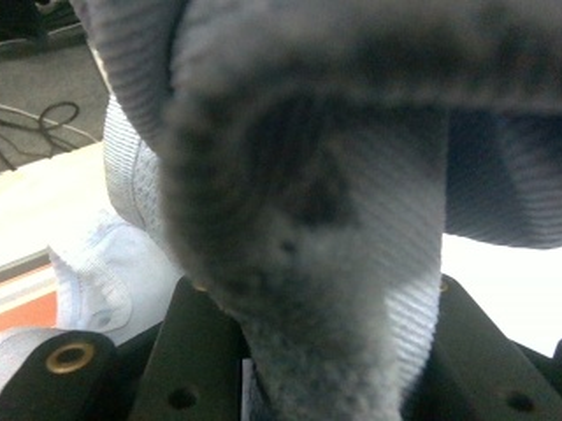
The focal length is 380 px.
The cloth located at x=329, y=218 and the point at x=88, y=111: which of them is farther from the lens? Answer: the point at x=88, y=111
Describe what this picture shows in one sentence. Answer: A close-up of bluish-grey ribbed fabric hangs in front of the camera between dark gripper parts, with a light surface and some cables on the floor behind it.
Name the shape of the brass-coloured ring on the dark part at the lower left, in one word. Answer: Round
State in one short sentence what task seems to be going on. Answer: A gripper seems to be handling a piece of fabric or clothing.
